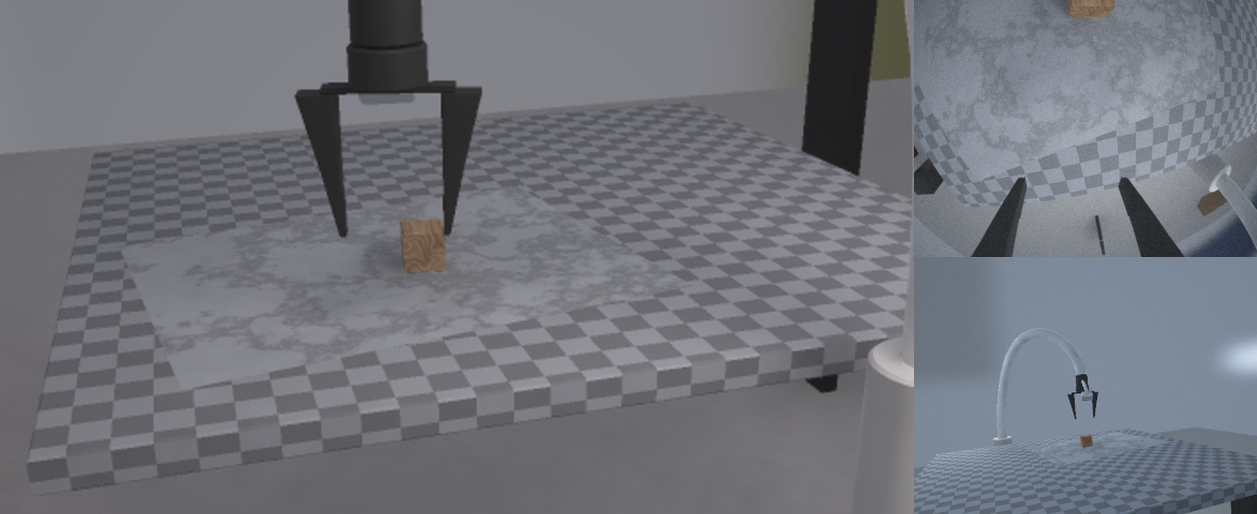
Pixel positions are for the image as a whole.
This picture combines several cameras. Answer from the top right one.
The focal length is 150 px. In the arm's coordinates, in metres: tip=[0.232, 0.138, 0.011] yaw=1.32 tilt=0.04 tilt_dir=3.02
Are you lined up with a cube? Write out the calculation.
Cube: pixel (1089, 2)
Where the gripper would land: (1070, 134)
Offset right in the picture ≈ 0.010 m
Offset up in the picture ≈ 0.150 m
Picture right, in the arm's axes = (cos(yaw), sin(yaw)) = (cos(1.32), sin(1.32)) = (0.248, 0.969)
Picture up, in the arm's axes = (-sin(yaw), cos(yaw)) = (-0.969, 0.248)
Move = offset right · picture right + offset up · picture up = 0.010 · (0.248, 0.969) + 0.150 · (-0.969, 0.248) = (-0.143, 0.047) m
Target = tip + move = (0.232, 0.138) + (-0.143, 0.047) = (0.089, 0.185) m
Distance to move = √((-0.143)² + 0.047²) = 0.151 m
Lined up (within 0.02 m)? 0.151 ≥ 0.02, so no
